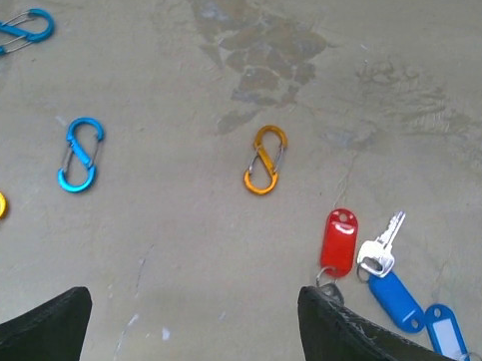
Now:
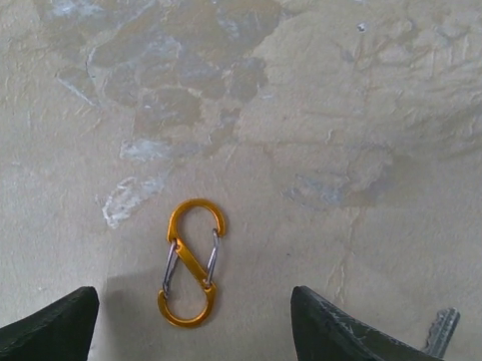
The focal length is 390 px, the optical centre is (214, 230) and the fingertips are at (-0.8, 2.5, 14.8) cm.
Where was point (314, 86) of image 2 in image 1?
[339, 84]
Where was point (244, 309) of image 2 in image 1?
[291, 192]
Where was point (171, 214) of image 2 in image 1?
[255, 132]
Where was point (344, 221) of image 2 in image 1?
[348, 156]
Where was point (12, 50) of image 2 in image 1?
[175, 28]
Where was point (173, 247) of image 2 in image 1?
[257, 149]
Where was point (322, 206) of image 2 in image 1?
[338, 146]
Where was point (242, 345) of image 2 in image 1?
[287, 212]
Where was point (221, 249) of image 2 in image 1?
[281, 156]
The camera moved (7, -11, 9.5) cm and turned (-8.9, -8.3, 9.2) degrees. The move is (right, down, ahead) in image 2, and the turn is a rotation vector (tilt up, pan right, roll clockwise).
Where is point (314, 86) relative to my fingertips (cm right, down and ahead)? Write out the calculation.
Same point in image 1: (339, 84)
Lens distortion: small
Without the rotation = (339, 84) rotated by (8.9, 8.3, -9.2) degrees = (384, -27)
Shift in y = -27 - 86 = -113 px
Pixels from centre = -27 - 230 = -257 px
Depth = (focal length * move down - pixels from centre * move ahead) / shift = (390 * (-11) - (-257) * 9.5) / (-113) = (-4290 - (-2441.5)) / (-113) = -1848.5 / (-113) = 16.4 cm
Right of the camera = (x - centre x) * depth / focal length = (314 - 214) * 16.4 / 390 = 4.2 cm
Down from the camera = (y - centre y) * depth / focal length = (86 - 230) * 16.4 / 390 = -6.1 cm
Offset = (right, down, depth) - fingertips = (4.2, -6.1, 16.4) - (-0.8, 2.5, 14.8) = (5.0, -8.6, 1.6) cm
Between the fingers? no
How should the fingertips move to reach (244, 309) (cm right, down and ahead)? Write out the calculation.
Same point in image 1: (291, 192)
Lens distortion: small
Without the rotation = (291, 192) rotated by (8.9, 8.3, -9.2) degrees = (342, 109)
Shift in y = 109 - 309 = -200 px
Pixels from centre = 109 - 230 = -121 px
Depth = (focal length * move down - pixels from centre * move ahead) / shift = (390 * (-11) - (-121) * 9.5) / (-200) = (-4290 - (-1149.5)) / (-200) = -3140.5 / (-200) = 15.7 cm
Right of the camera = (x - centre x) * depth / focal length = (244 - 214) * 15.7 / 390 = 1.2 cm
Down from the camera = (y - centre y) * depth / focal length = (309 - 230) * 15.7 / 390 = 3.2 cm
Offset = (right, down, depth) - fingertips = (1.2, 3.2, 15.7) - (-0.8, 2.5, 14.8) = (2.0, 0.7, 0.9) cm
Between the fingers? maybe
